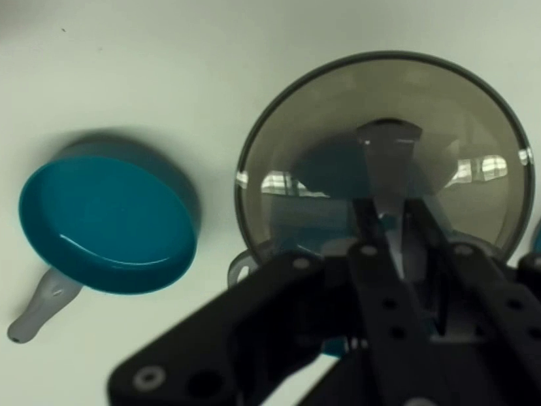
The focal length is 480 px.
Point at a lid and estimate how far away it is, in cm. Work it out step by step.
Pixel: (388, 130)
Endpoints: (241, 157), (531, 154)
Apparent span = sqrt((531 - 241)**2 + (157 - 154)**2) = 290 px
Real span ~ 10.7 cm
Distance = focal length * real span / apparent span = 480 * 10.7 / 290 = 17.7 cm
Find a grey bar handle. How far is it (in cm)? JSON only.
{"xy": [57, 289], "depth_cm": 34.5}
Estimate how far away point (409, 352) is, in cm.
8.3
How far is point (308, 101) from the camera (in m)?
0.173
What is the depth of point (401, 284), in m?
0.105
